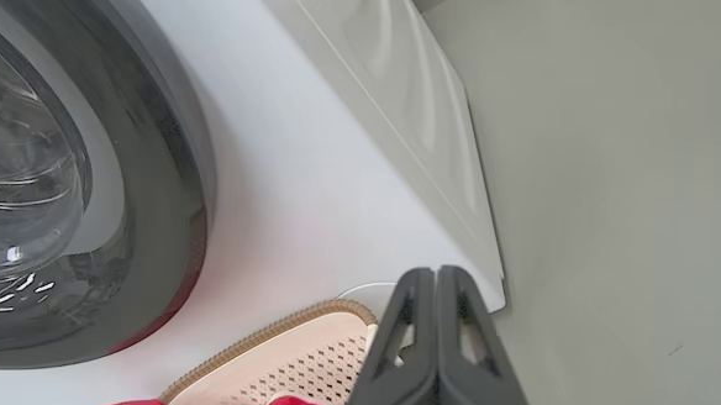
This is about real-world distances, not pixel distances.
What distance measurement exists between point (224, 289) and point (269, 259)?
0.061m

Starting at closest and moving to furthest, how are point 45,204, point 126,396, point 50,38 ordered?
point 50,38 < point 45,204 < point 126,396

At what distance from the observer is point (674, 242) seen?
1.842 feet

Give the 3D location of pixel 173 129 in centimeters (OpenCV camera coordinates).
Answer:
(-12.1, -4.7, 41.4)

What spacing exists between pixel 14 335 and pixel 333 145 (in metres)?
0.371

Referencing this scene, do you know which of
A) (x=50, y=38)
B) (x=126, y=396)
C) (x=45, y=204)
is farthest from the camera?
(x=126, y=396)

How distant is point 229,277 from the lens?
0.564m

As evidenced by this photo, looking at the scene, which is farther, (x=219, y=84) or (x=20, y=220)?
(x=20, y=220)

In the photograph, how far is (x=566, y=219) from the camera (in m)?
0.664

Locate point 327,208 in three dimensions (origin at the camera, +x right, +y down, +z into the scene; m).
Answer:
(-0.027, 0.005, 0.508)

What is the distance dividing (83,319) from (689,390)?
0.525 meters

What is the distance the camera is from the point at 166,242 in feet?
1.590

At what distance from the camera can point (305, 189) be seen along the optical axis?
0.495 meters

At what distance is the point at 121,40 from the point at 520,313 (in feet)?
1.441

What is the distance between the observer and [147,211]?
470 millimetres

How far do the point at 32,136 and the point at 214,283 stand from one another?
18.7cm

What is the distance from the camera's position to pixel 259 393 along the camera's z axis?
0.638 m

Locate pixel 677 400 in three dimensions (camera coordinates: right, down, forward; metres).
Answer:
(0.255, 0.160, 0.464)

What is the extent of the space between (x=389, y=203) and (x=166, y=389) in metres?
0.360

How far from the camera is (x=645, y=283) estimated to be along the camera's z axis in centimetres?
55.2

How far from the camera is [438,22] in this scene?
1.184m

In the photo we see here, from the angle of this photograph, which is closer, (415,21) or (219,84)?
(219,84)

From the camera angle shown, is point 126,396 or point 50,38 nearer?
point 50,38
